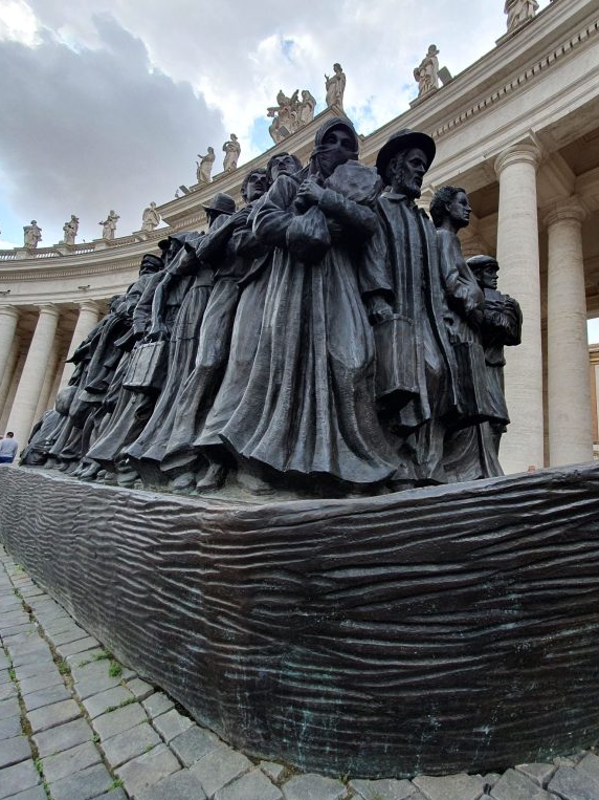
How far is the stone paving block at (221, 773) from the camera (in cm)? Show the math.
Opposite edges: (202, 787), (245, 755)
Actual size ≈ 18.0 cm
Size in the image = sqrt((245 - 202)^2 + (787 - 755)^2) = 54 px
Focal length ≈ 420 px
Distance from the camera = focal length * actual size / size in the image = 420 * 18.0 / 54 = 140.0 cm
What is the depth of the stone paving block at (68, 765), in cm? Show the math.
Opposite edges: (44, 774), (99, 755)
Actual size ≈ 20.1 cm
Size in the image = sqrt((99 - 44)^2 + (774 - 755)^2) = 58 px
Distance from the camera = focal length * actual size / size in the image = 420 * 20.1 / 58 = 145.6 cm
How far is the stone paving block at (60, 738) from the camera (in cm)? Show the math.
Opposite edges: (37, 744), (91, 731)
Actual size ≈ 20.9 cm
Size in the image = sqrt((91 - 37)^2 + (744 - 731)^2) = 56 px
Distance from the camera = focal length * actual size / size in the image = 420 * 20.9 / 56 = 156.8 cm
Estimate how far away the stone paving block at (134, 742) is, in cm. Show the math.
Opposite edges: (105, 756), (155, 731)
Actual size ≈ 20.5 cm
Size in the image = sqrt((155 - 105)^2 + (756 - 731)^2) = 56 px
Distance from the camera = focal length * actual size / size in the image = 420 * 20.5 / 56 = 153.8 cm
